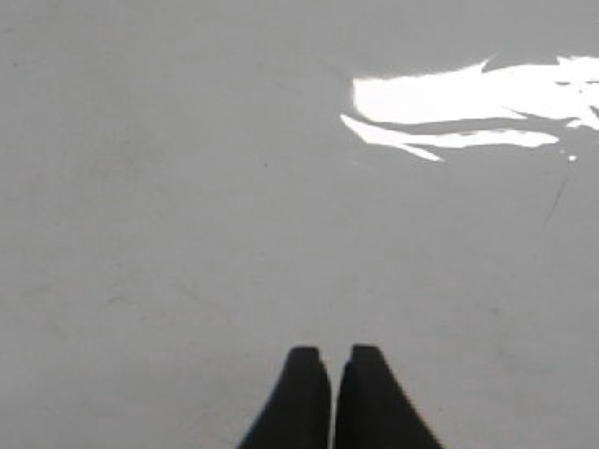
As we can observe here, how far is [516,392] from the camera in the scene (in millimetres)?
222

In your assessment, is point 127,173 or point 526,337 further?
point 127,173

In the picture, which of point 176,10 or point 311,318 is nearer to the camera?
point 311,318

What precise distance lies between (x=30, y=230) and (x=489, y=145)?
141mm

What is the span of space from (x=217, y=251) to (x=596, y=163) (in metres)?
0.117

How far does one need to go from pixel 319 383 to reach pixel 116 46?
190mm

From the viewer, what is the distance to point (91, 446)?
0.747ft

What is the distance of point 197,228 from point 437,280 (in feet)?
0.238

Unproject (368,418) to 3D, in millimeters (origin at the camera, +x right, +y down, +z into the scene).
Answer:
(8, 22, 93)

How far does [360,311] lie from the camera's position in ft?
0.761

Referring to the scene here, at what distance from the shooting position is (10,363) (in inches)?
9.28

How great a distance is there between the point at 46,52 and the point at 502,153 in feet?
0.492

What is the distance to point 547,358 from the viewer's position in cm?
22.4

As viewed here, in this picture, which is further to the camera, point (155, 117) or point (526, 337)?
point (155, 117)

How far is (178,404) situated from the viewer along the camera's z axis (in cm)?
22.9

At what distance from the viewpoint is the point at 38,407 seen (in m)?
0.232

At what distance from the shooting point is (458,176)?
0.241m

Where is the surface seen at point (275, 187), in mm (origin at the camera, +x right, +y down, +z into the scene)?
(-7, -11, 244)

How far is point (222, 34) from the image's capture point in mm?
261

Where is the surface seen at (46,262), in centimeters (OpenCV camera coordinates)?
(-7.5, 1.1, 24.3)

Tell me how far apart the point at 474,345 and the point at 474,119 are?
0.229 ft
